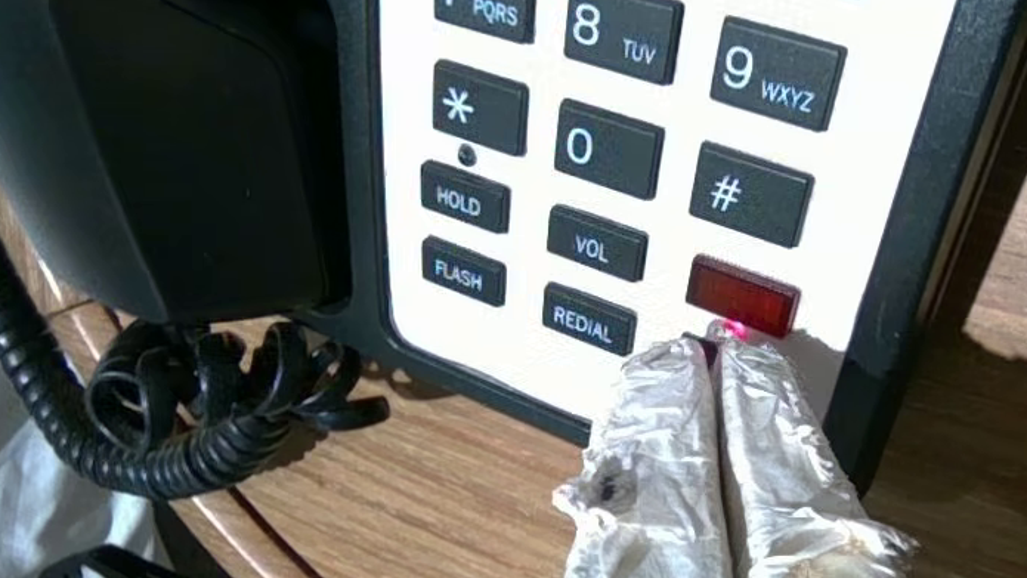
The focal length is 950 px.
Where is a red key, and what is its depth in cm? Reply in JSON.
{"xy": [742, 296], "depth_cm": 12.4}
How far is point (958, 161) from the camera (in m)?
0.10
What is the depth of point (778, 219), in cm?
11.8
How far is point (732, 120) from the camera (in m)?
0.11
